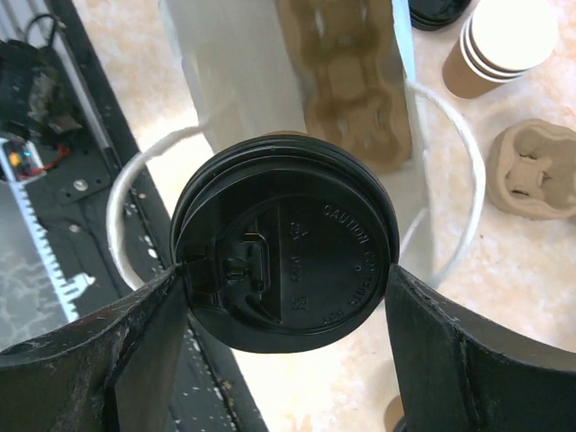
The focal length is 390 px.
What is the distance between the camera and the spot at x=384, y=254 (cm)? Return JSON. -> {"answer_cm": 13.9}
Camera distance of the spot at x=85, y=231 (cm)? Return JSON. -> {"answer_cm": 48.2}
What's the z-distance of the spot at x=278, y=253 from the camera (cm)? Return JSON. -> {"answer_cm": 13.8}
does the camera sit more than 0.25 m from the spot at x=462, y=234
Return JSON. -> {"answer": true}
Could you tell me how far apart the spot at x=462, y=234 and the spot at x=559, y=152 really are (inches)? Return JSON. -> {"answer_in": 5.7}
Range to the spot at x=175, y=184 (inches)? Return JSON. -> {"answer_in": 19.5}
